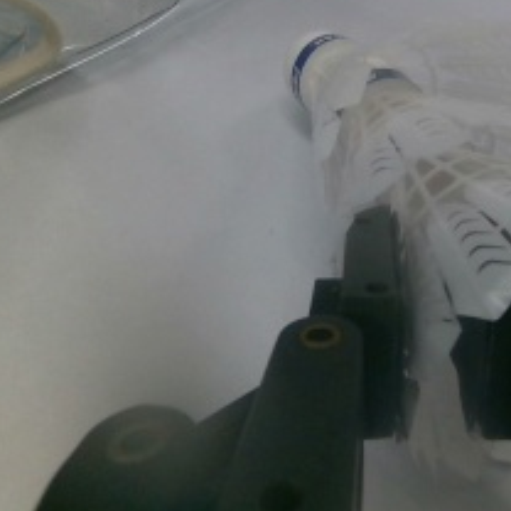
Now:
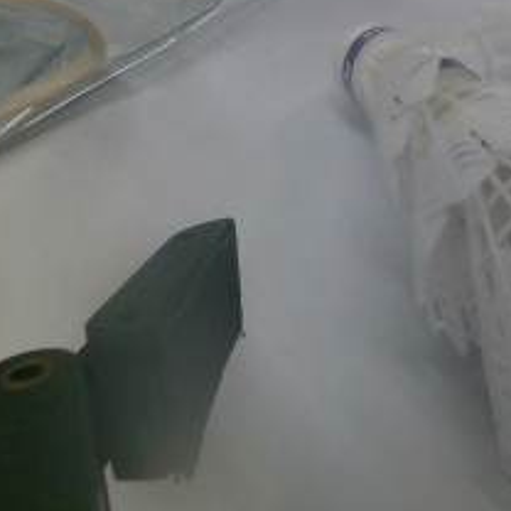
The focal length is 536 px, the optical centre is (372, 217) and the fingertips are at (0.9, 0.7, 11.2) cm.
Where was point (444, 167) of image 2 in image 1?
[361, 171]
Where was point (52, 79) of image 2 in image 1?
[7, 70]
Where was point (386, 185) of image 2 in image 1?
[316, 188]
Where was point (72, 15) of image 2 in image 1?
[29, 8]
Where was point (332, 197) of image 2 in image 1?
[273, 201]
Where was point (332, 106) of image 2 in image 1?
[283, 110]
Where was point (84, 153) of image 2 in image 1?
[34, 145]
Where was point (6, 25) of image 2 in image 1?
out of view
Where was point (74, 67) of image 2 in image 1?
[30, 59]
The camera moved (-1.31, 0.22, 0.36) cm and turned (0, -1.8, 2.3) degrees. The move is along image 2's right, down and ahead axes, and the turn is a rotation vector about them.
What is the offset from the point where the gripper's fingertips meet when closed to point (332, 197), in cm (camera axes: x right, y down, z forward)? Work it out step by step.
Match in image 1: (273, 201)
Lens distortion: small
Corrected for the turn = (273, 201) rotated by (0, 1.8, -2.3) degrees = (290, 205)
Parallax in x = 290 - 332 = -42 px
Pixels from centre = 290 - 372 = -82 px
Depth = (focal length * move right - pixels from centre * move ahead) / parallax = (536 * (-1.31) - (-82) * 0.36) / (-42) = (-702.16 - (-29.52)) / (-42) = -672.64 / (-42) = 16.0 cm
Right of the camera = (x - centre x) * depth / focal length = (332 - 372) * 16.0 / 536 = -1.2 cm
Down from the camera = (y - centre y) * depth / focal length = (197 - 217) * 16.0 / 536 = -0.6 cm
From the fingertips = (right, down, depth) - fingertips = (-1.2, -0.6, 16.0) - (0.9, 0.7, 11.2) = (-2.1, -1.3, 4.8) cm
Would the fingertips close on that exact spot? no
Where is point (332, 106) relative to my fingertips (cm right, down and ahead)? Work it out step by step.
Match in image 1: (283, 110)
Lens distortion: small
Corrected for the turn = (283, 110) rotated by (0, 1.8, -2.3) degrees = (296, 114)
Parallax in x = 296 - 332 = -36 px
Pixels from centre = 296 - 372 = -76 px
Depth = (focal length * move right - pixels from centre * move ahead) / parallax = (536 * (-1.31) - (-76) * 0.36) / (-36) = (-702.16 - (-27.36)) / (-36) = -674.8 / (-36) = 18.7 cm
Right of the camera = (x - centre x) * depth / focal length = (332 - 372) * 18.7 / 536 = -1.4 cm
Down from the camera = (y - centre y) * depth / focal length = (106 - 217) * 18.7 / 536 = -3.9 cm
From the fingertips = (right, down, depth) - fingertips = (-1.4, -3.9, 18.7) - (0.9, 0.7, 11.2) = (-2.3, -4.6, 7.5) cm
Would the fingertips close on that exact spot? no
